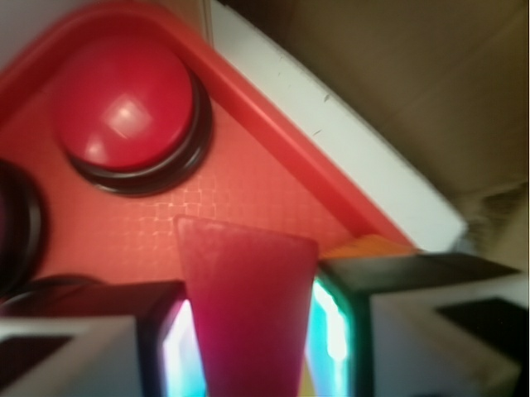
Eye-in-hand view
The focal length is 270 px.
**Sorting the image centre and the red button seen at column 124, row 98 by x descending, which comes first, the object or the centre?**
The centre

**If this photo were printed and then turned round through a half circle, which side would the red button seen at column 124, row 98 be on, left or right?**
Right

